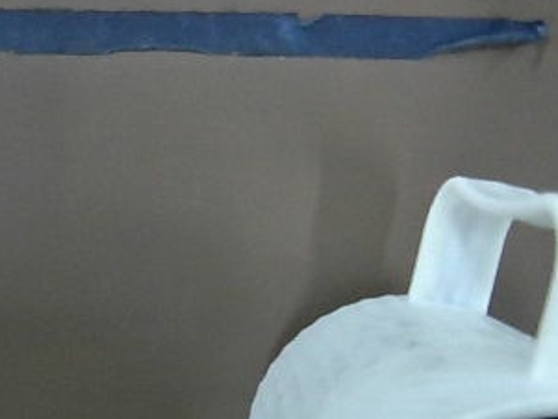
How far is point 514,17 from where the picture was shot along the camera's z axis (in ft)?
0.706

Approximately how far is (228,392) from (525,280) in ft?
0.257

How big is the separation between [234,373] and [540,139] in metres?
0.093

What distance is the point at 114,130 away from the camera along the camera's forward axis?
0.206 m

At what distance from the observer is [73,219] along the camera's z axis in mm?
206

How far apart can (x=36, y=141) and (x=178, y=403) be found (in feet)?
0.241

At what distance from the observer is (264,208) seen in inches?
8.32

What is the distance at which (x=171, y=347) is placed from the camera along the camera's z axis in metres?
0.211

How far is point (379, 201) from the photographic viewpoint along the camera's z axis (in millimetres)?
214

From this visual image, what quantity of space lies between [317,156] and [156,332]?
0.058 m

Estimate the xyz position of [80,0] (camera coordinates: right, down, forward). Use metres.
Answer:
(-0.047, -0.049, 0.204)

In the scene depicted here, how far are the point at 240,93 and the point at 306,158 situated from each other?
0.022 meters

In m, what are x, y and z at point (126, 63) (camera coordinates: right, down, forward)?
(-0.036, -0.034, 0.206)

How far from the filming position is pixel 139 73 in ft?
0.676

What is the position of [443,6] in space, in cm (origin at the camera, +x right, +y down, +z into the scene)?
(3.8, -4.7, 21.3)

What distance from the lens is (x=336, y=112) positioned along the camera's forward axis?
21.2 centimetres

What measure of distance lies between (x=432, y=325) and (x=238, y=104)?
0.069 m

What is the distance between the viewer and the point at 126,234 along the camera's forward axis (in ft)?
0.682
